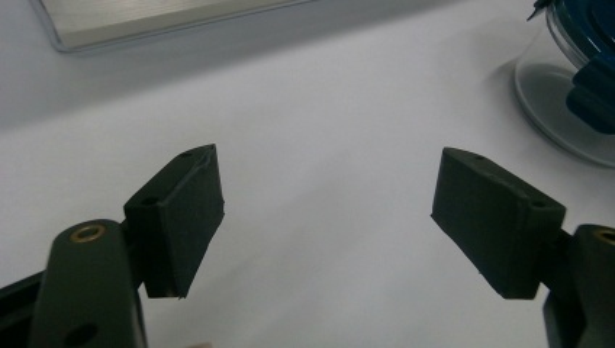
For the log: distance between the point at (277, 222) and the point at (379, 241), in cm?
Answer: about 5.5 centimetres
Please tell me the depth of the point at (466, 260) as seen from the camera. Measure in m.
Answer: about 0.174 metres
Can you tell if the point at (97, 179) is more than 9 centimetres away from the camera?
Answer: yep
